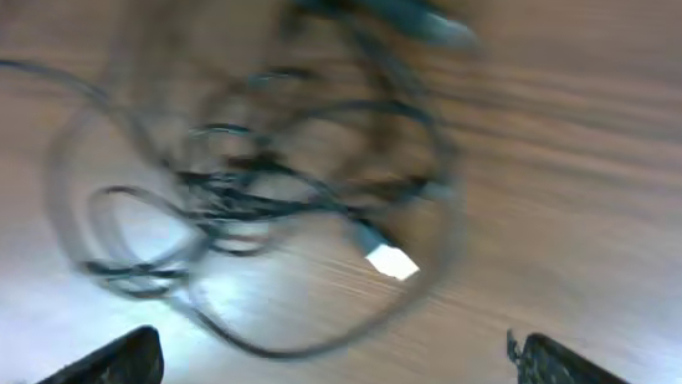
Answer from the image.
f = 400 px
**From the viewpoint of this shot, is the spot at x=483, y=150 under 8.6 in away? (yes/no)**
Yes.

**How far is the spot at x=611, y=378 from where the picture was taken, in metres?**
Roughly 0.068 m.

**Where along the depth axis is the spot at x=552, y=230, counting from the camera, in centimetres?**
Roughly 16.8 cm.

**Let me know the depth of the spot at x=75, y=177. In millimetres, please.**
Roughly 285 mm.

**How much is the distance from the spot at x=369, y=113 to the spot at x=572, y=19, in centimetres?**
Roughly 8.9 cm.

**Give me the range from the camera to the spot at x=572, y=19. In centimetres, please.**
Roughly 15.4 cm.

